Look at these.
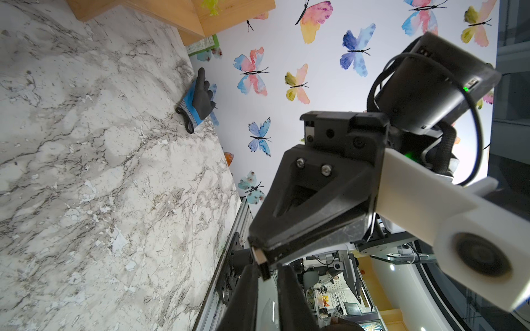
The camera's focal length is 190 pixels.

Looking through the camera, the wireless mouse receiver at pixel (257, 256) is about 8.3 cm away.
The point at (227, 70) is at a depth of 66.8 cm.
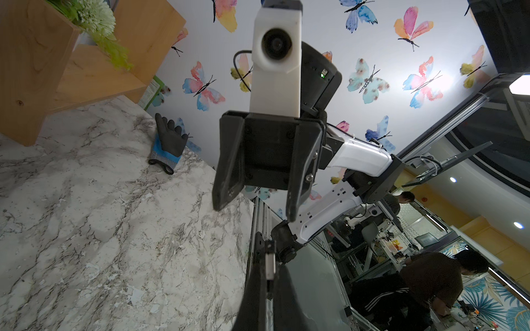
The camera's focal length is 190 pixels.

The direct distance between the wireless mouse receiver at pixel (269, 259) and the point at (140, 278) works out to 36.3 cm.
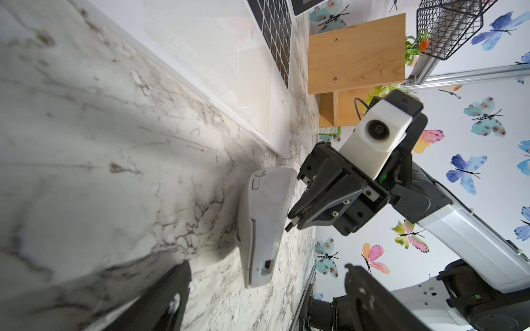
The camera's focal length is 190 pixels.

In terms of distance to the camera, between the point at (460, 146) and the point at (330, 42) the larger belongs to the point at (460, 146).
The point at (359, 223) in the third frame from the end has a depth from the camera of 11.1 cm.
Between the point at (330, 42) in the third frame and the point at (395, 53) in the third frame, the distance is 15.0 cm.
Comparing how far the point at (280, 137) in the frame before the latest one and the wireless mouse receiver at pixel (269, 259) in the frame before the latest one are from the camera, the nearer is the wireless mouse receiver at pixel (269, 259) in the frame before the latest one.
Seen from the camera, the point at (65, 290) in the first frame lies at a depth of 19.1 cm.
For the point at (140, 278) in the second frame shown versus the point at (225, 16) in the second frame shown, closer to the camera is the point at (140, 278) in the second frame shown.
